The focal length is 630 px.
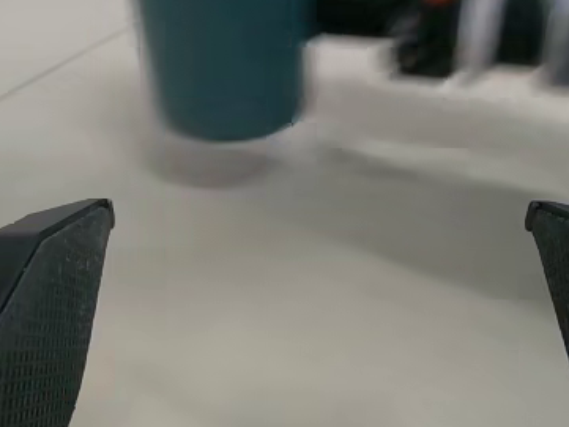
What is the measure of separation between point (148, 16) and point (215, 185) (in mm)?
89

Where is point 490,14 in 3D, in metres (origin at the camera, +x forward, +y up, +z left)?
(0.265, 0.086, -0.089)

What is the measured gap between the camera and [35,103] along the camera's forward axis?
1.219 ft

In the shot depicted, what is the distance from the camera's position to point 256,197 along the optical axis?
0.294 m

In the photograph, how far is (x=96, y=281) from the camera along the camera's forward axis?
0.308 ft

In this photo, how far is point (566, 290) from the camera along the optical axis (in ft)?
0.300

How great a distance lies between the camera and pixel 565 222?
0.093 meters

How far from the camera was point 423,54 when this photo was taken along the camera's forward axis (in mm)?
283

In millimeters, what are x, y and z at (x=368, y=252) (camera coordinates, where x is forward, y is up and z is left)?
(265, -16, -35)

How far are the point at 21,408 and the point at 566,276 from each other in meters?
0.074

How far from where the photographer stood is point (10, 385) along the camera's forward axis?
0.065 metres

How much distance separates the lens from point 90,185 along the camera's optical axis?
299mm

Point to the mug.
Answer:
[221,8]
